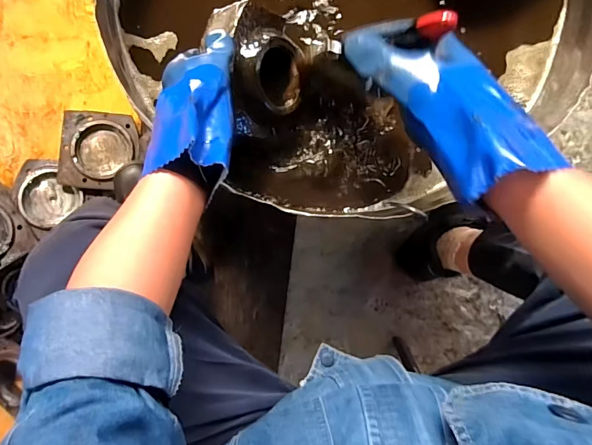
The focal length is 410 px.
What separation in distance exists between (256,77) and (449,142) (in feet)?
0.76

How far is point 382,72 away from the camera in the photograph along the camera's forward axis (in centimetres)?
38.3

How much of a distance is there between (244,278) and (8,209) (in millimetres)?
496

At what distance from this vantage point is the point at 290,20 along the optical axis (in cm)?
51.5

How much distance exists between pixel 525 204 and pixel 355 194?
9.58 inches

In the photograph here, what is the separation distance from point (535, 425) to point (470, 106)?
21.8 centimetres

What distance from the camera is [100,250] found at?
322 millimetres

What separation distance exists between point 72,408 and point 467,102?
0.35 metres

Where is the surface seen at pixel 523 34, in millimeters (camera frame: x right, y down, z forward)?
(296, -250, 577)

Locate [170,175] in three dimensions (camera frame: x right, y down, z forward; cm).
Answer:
(-11.1, -4.1, 35.0)

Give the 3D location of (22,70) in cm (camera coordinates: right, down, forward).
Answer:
(-59.6, -33.1, 81.2)

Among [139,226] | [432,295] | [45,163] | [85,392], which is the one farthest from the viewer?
[432,295]

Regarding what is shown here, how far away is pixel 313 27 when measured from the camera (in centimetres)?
51.9

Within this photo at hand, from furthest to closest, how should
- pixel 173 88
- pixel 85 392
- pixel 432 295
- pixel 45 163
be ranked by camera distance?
pixel 432 295 > pixel 45 163 > pixel 173 88 > pixel 85 392

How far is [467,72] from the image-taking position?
1.183ft

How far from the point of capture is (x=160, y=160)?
1.115ft

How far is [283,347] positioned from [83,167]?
22.05 inches

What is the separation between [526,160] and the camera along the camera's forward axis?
31.6cm

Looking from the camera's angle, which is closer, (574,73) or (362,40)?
(362,40)

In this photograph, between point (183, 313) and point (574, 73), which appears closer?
point (183, 313)

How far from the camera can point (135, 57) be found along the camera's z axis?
503 mm

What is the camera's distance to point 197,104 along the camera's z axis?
1.158ft

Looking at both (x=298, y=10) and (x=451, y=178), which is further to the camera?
(x=298, y=10)
